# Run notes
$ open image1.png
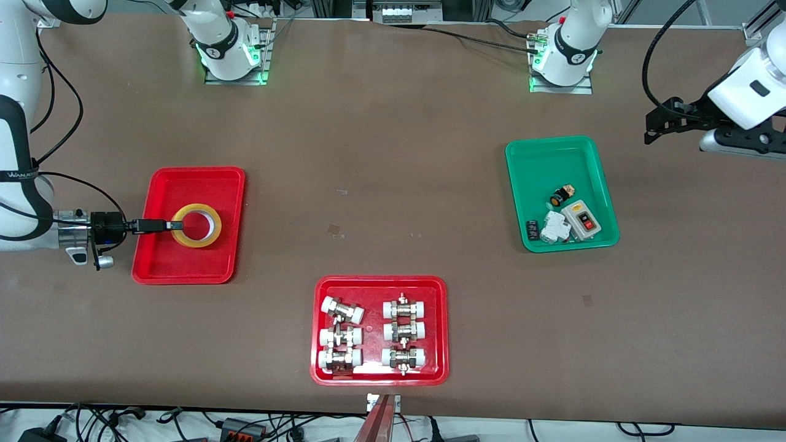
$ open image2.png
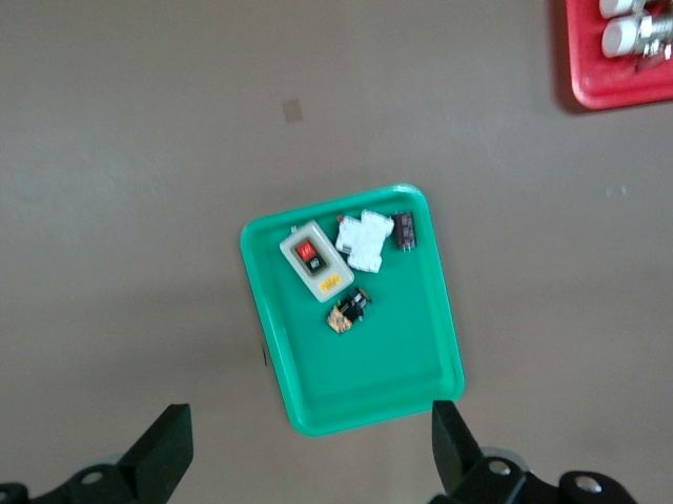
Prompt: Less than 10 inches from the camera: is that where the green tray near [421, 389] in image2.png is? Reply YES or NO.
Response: NO

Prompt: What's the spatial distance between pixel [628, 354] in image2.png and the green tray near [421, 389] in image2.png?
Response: 12.5 inches

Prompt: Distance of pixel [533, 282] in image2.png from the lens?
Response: 23.3 inches

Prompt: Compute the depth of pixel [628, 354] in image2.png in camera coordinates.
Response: 24.1 inches

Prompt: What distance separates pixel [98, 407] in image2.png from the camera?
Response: 24.1 inches

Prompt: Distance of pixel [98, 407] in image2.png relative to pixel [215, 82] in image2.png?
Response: 20.1 inches

